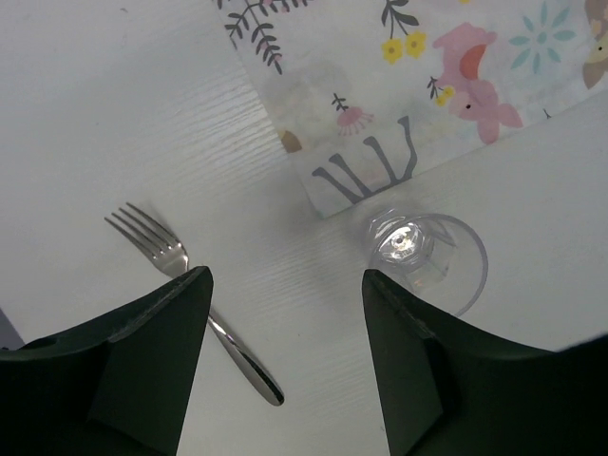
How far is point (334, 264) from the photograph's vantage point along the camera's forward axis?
0.879ft

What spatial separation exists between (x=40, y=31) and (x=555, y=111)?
33.5 cm

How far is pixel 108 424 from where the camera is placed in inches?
2.86

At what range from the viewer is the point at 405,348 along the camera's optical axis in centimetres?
9.3

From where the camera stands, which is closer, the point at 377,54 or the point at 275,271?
the point at 377,54

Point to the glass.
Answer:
(423, 252)

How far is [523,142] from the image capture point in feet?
0.801

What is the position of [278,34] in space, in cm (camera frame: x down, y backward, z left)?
(-12.5, -23.1, 1.4)

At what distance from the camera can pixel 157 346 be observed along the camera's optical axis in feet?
0.318

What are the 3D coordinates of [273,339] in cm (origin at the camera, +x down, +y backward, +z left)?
(8.1, -28.4, 2.1)

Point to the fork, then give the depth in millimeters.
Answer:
(180, 260), 269 millimeters

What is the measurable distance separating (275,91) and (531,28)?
16.4cm

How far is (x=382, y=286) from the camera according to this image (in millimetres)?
121

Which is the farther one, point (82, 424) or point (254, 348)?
point (254, 348)

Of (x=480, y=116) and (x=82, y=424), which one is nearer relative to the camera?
(x=82, y=424)

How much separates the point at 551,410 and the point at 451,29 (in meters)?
0.244

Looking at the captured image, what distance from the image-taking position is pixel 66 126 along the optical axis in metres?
0.248

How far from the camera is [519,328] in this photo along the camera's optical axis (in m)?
0.278

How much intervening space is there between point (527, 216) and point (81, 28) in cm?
32.1
